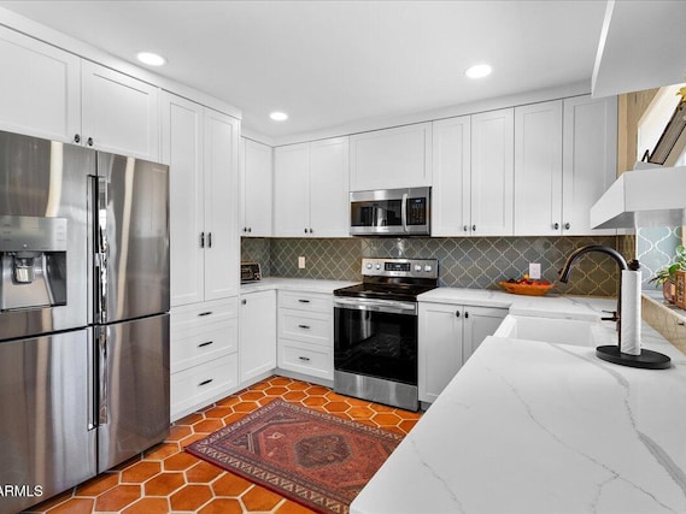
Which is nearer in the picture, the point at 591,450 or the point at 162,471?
the point at 591,450

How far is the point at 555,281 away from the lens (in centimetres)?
299

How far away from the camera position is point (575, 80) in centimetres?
256

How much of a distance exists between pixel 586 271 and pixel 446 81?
1733 millimetres

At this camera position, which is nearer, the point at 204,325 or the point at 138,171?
the point at 138,171

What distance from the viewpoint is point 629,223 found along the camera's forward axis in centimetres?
102

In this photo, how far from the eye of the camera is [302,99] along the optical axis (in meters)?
2.91

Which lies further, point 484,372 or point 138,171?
point 138,171

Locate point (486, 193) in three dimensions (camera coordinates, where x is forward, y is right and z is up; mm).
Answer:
(2960, 1089, 485)

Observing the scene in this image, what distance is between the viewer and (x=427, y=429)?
29.0 inches

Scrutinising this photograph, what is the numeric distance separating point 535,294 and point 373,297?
1203 millimetres

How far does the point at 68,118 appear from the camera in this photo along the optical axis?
2.03 metres

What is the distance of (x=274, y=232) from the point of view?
3.98 metres

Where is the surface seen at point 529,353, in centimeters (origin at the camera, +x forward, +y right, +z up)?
(126, 60, -31)

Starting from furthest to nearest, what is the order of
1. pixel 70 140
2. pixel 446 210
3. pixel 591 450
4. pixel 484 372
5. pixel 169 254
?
pixel 446 210 > pixel 169 254 > pixel 70 140 > pixel 484 372 > pixel 591 450

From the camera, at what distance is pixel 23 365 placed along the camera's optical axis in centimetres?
176

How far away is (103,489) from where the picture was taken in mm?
1998

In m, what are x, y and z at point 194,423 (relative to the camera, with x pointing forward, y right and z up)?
(2.73, -1.04, -1.17)

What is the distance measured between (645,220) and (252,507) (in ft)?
6.50

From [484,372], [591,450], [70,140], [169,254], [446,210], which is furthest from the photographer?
[446,210]

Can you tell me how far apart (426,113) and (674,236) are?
1.92m

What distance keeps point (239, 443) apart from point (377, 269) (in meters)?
1.92

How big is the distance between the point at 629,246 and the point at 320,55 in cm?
213
